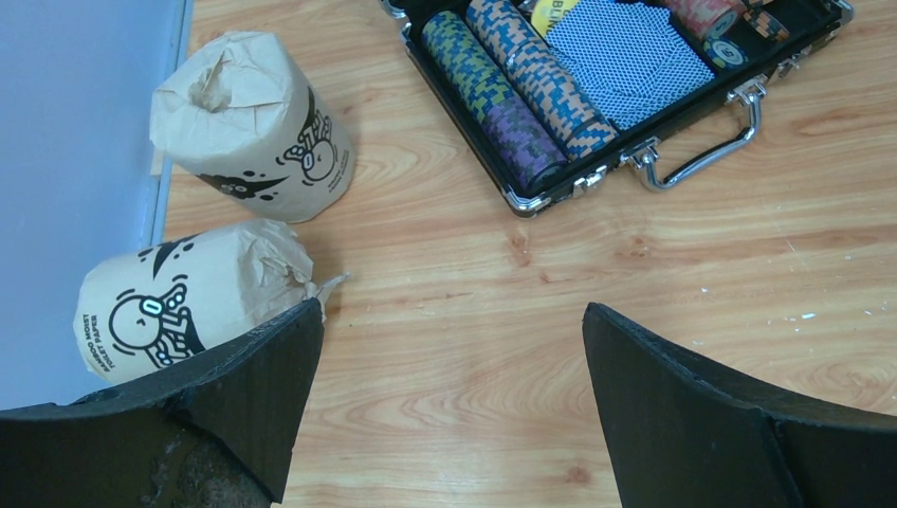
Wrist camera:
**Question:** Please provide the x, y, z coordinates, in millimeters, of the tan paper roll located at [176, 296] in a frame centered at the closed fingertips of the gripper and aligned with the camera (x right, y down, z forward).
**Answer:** [-173, 7, 133]

